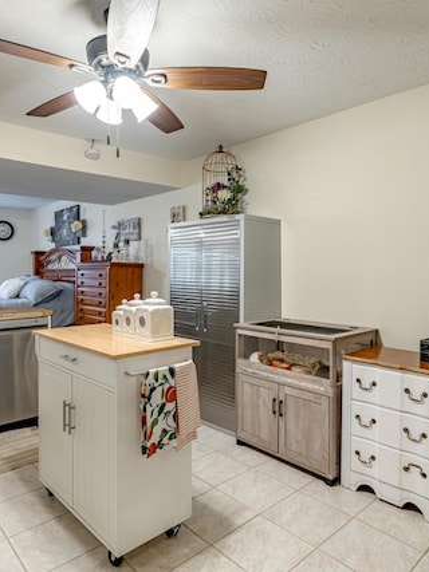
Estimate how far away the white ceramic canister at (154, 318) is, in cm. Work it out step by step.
Opposite edges: (154, 291), (154, 339)
Real size ≈ 24.2 cm
Size in pixels = 339 − 291 = 48 px
Focal length ≈ 400 px
Distance = focal length × real size / size in pixels = 400 × 24.2 / 48 = 201.7 cm
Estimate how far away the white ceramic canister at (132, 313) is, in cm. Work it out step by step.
Opposite edges: (137, 293), (127, 335)
Real size ≈ 22.7 cm
Size in pixels = √((137 − 127)² + (335 − 293)²) = 43 px
Distance = focal length × real size / size in pixels = 400 × 22.7 / 43 = 211.2 cm
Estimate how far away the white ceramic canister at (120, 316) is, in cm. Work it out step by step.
Opposite edges: (123, 299), (121, 334)
Real size ≈ 18.9 cm
Size in pixels = √((123 − 121)² + (334 − 299)²) = 35 px
Distance = focal length × real size / size in pixels = 400 × 18.9 / 35 = 216.0 cm
